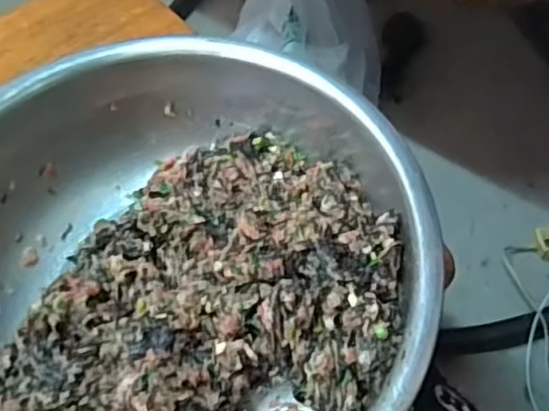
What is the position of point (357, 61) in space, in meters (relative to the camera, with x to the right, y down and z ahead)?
(0.167, -0.292, 1.222)

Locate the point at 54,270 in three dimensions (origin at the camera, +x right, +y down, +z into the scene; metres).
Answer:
(-0.187, 0.053, 0.585)

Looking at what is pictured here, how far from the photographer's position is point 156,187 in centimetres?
59.5

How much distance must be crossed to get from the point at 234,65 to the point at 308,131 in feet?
0.375

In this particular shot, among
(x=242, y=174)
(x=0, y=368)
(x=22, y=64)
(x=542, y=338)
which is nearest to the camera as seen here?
(x=0, y=368)

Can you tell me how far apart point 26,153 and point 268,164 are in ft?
0.659

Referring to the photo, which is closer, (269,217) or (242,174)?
(269,217)

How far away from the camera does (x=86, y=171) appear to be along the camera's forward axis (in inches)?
23.38

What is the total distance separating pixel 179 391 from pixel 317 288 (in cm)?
10.7

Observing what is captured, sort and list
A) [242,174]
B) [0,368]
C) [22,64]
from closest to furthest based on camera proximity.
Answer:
[0,368] < [242,174] < [22,64]

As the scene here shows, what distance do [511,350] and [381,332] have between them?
671 mm

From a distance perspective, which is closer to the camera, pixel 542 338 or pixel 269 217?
pixel 269 217

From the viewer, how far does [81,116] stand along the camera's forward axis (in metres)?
0.562

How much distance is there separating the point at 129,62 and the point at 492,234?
0.810 m

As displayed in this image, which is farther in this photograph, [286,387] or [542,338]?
[542,338]

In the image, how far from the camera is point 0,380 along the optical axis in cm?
51.2

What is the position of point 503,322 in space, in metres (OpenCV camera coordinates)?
(0.374, 0.191, 1.000)

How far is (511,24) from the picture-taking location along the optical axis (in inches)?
53.33

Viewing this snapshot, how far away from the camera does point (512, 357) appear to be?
0.990 metres

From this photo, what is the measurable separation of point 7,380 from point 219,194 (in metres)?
0.210

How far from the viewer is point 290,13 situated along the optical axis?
1.202 m

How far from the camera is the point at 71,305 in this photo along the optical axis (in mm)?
514

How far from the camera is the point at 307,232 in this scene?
1.527ft
